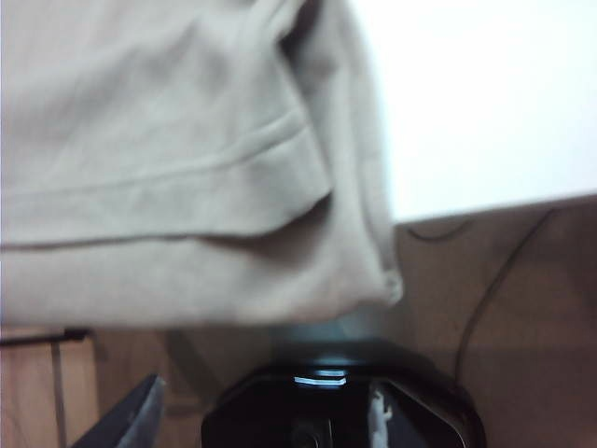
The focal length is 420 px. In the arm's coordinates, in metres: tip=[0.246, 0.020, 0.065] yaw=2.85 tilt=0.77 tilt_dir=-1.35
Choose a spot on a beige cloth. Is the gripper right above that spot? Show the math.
Beige cloth: at (191, 151)
Where the gripper would land: (481, 285)
Offset right in the picture: about -0.042 m
Offset up in the picture: about 0.064 m
Picture right, in the arm's axes = (cos(yaw), sin(yaw)) = (cos(2.85), sin(2.85)) = (-0.958, 0.287)
Picture up, in the arm's axes = (-sin(yaw), cos(yaw)) = (-0.287, -0.958)
Move = offset right * picture right + offset up * picture up = -0.042 * (-0.958, 0.287) + 0.064 * (-0.287, -0.958) = (0.022, -0.073) m
Goal = tip + move = (0.246, 0.020) + (0.022, -0.073) = (0.268, -0.053) m
Distance to move = sqrt(0.022^2 + (-0.073)^2) = 0.076 m
Lined up (within 0.02 m)? 0.076 >= 0.02, so no
